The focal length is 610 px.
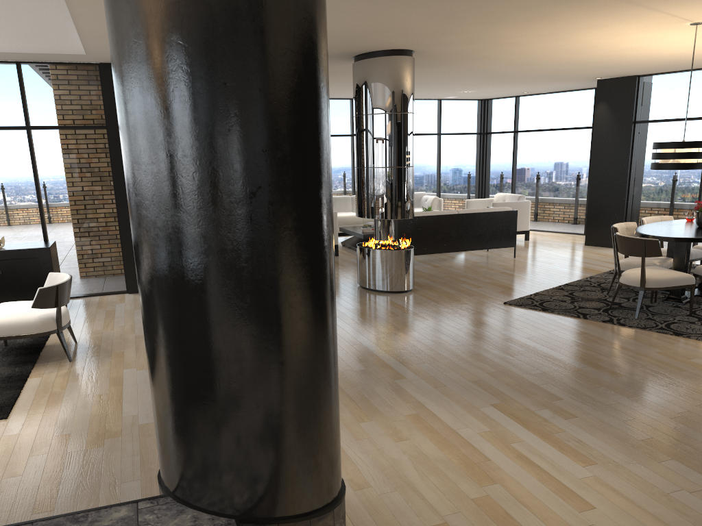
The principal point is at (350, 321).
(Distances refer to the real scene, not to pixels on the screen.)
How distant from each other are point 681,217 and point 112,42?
31.1 ft

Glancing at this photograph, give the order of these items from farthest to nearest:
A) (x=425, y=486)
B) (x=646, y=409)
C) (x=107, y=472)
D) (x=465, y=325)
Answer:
(x=465, y=325) → (x=646, y=409) → (x=107, y=472) → (x=425, y=486)

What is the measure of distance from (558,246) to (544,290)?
149 inches

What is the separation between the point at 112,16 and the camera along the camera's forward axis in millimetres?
2147

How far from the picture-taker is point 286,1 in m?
1.97

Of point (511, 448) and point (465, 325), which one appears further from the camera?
point (465, 325)

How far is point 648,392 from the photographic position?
4.17 metres

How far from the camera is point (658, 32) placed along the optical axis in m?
6.04

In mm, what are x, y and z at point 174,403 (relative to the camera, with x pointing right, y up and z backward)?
(-710, -334, -2436)

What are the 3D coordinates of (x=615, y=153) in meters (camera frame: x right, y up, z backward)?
(4.34, 2.76, -9.94)

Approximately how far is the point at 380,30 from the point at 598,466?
14.2 feet

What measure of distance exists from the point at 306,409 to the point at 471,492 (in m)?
1.13

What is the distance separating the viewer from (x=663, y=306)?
6365 millimetres

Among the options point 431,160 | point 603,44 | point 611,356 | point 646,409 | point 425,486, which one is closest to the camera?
point 425,486

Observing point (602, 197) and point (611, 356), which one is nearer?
point (611, 356)

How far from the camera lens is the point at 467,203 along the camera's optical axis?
1181 cm

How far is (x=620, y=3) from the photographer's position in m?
4.80

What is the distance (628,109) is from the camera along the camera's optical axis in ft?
31.7

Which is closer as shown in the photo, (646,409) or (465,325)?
(646,409)

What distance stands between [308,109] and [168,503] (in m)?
1.69

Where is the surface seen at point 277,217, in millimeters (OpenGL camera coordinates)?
(-259, 363, -2124)

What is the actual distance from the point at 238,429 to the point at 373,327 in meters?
3.65

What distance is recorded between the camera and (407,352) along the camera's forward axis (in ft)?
16.9
